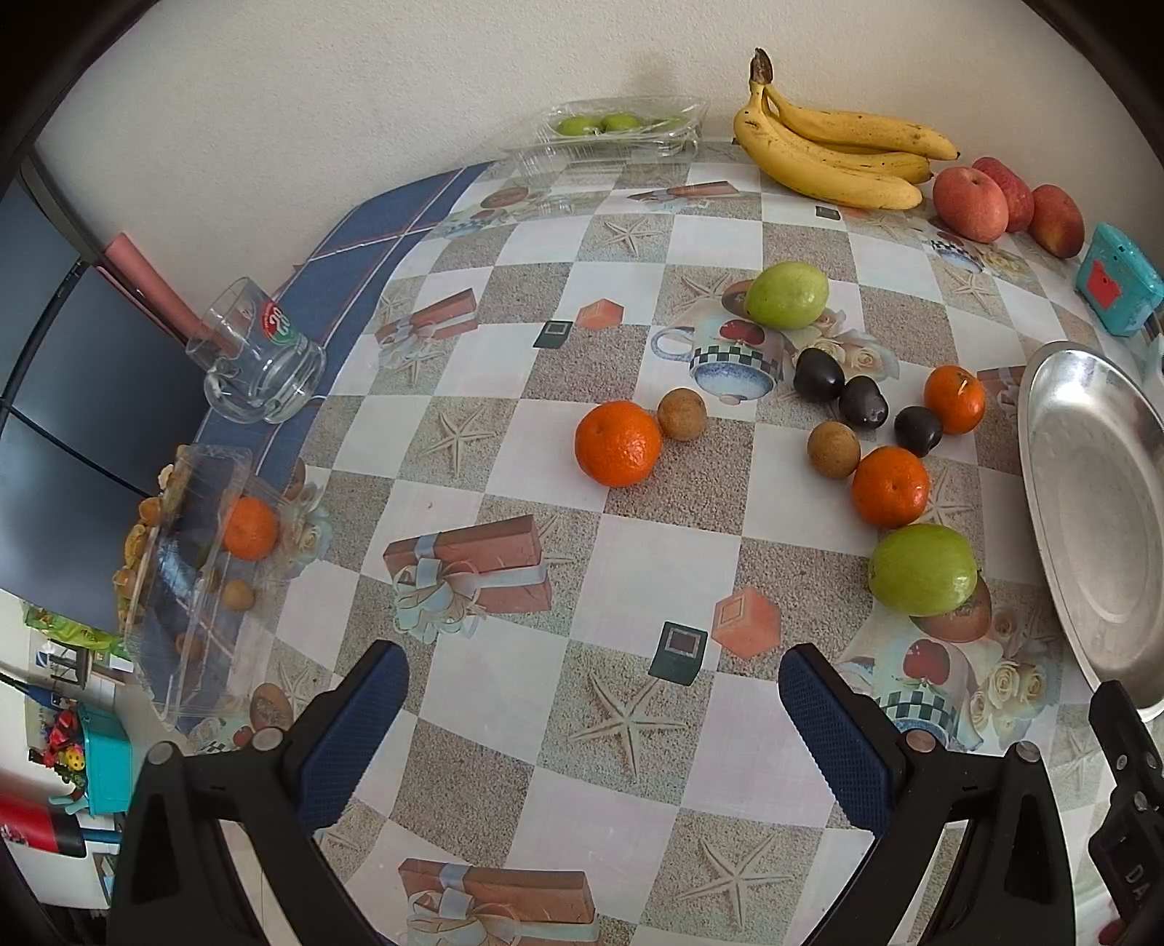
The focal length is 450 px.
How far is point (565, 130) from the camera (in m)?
0.353
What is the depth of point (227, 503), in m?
0.197
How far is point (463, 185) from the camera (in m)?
0.413
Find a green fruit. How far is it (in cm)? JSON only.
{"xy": [923, 570], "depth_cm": 13.9}
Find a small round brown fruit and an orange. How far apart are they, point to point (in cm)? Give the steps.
Small round brown fruit: pixel (834, 448), depth ≈ 17.7 cm
Orange: pixel (616, 438), depth ≈ 19.4 cm
Gap across the image ≈ 9.8 cm
Depth gap = 19.4 - 17.7 = 1.7 cm
Straight-line distance = sqrt(gap across the image^2 + depth gap^2) = sqrt(9.8^2 + 1.7^2) = 9.9 cm
